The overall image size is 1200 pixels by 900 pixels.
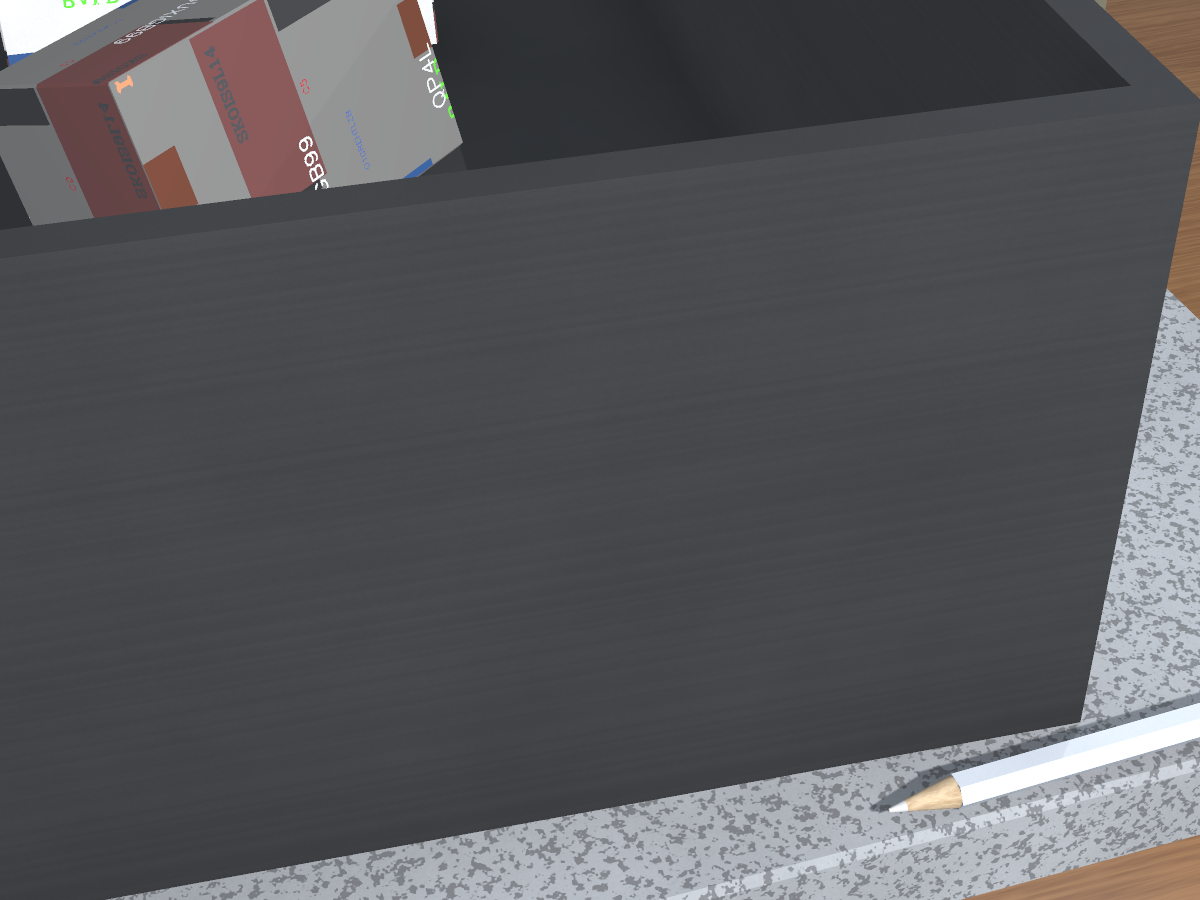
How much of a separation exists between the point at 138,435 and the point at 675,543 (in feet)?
0.375

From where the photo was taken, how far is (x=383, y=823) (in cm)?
40.6

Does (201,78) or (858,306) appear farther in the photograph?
(201,78)

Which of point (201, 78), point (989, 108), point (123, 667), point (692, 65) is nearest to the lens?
point (989, 108)

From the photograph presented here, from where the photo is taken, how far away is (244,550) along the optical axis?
0.350 meters

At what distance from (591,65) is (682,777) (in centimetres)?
39.6

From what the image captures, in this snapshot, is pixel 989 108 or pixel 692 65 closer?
pixel 989 108

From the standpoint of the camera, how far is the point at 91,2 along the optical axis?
2.245 feet

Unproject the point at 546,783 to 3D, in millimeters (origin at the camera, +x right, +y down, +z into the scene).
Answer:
(-13, 78, 410)

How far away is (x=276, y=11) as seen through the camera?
0.513 metres

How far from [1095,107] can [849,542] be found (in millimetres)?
107

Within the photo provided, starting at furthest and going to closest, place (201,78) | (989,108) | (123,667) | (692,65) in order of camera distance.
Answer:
(692,65), (201,78), (123,667), (989,108)

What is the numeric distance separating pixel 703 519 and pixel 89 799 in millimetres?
148

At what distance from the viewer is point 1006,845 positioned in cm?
42.1

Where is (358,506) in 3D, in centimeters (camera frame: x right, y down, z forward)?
(-4.8, 1.1, 34.9)

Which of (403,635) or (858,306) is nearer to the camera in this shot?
(858,306)

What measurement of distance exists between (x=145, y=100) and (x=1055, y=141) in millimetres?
260

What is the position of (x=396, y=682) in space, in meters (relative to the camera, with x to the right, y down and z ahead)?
(-0.044, 0.051, 0.380)

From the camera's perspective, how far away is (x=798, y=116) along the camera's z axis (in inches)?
22.26

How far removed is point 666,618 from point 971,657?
0.079 metres

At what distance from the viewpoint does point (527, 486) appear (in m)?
0.355

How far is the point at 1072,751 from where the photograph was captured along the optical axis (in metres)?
0.418

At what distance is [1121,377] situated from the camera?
1.214ft
